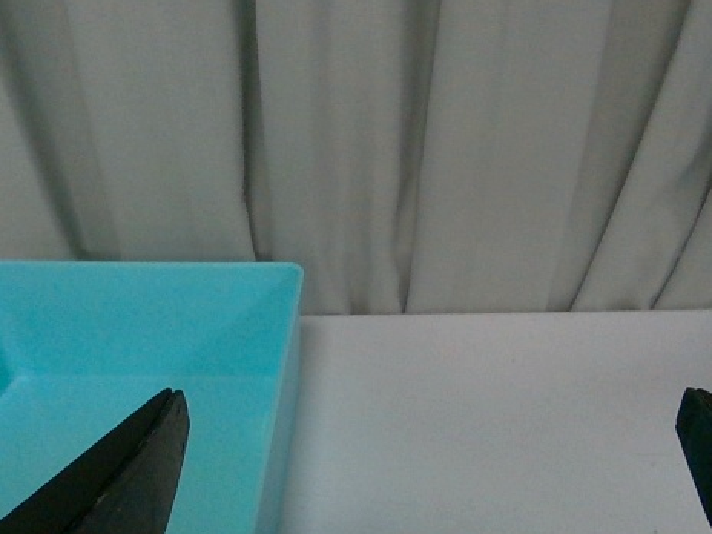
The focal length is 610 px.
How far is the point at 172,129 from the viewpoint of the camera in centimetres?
42.5

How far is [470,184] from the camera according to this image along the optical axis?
457mm

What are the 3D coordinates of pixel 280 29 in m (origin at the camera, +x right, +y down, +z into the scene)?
(-0.048, -0.150, 0.387)

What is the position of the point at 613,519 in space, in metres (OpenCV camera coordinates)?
(0.157, 0.154, 0.368)

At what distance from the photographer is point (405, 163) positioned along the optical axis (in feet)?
1.50

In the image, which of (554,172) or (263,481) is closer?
(263,481)

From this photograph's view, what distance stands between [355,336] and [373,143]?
16.4cm

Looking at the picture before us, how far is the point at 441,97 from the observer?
41.4cm

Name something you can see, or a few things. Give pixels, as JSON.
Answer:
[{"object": "turquoise box", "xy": [138, 350]}]

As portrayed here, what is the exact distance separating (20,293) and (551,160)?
394mm

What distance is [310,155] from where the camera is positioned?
17.35 inches

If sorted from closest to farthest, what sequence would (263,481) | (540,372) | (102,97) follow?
(263,481) → (102,97) → (540,372)

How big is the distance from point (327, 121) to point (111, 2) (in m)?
0.15

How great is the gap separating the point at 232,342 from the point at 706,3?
389 mm

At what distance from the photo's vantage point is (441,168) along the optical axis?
447 millimetres

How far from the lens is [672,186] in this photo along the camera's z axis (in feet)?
1.53

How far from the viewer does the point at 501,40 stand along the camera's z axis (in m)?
0.39

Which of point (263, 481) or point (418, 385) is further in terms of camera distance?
point (418, 385)
